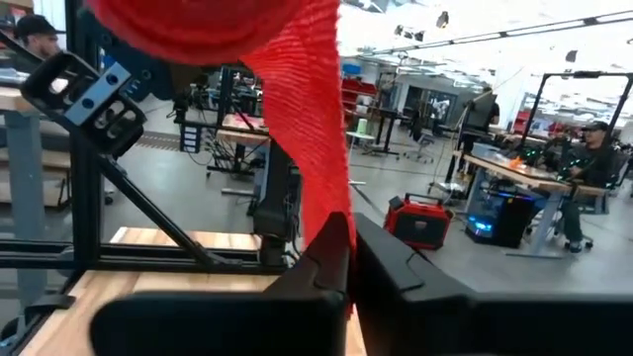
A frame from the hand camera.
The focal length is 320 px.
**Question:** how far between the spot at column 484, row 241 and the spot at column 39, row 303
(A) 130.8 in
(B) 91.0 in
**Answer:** (A)

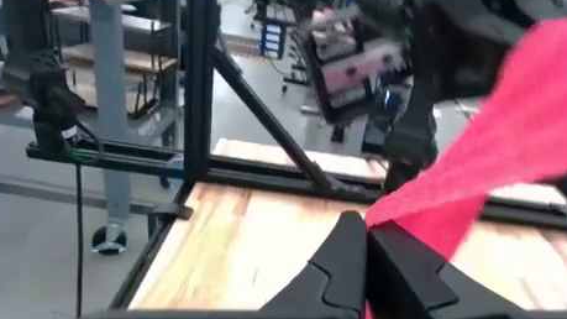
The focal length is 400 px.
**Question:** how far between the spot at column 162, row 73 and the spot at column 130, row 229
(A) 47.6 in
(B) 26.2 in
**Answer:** (B)

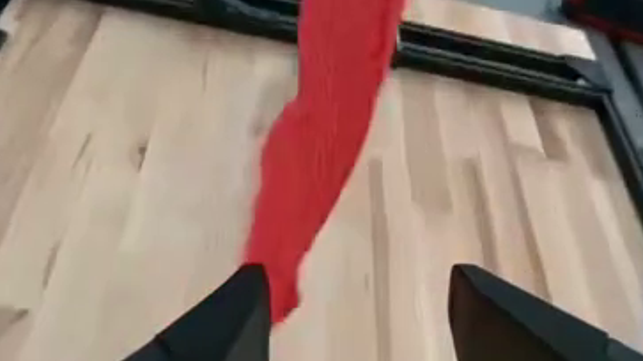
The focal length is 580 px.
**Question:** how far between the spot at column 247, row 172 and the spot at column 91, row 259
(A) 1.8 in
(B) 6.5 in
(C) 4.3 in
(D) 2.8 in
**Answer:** (B)

